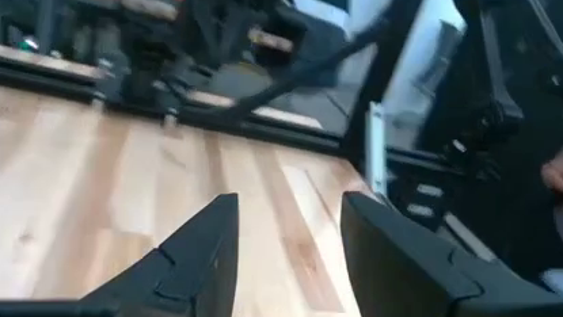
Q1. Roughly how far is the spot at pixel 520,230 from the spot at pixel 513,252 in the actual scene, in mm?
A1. 129 mm

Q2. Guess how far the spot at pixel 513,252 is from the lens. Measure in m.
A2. 2.552 m

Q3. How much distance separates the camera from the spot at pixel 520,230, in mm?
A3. 2530 mm

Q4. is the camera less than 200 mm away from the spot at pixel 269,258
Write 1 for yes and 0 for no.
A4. 0

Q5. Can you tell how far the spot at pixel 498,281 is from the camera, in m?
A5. 0.066 m

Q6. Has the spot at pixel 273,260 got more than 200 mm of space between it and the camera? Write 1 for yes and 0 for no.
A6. 1

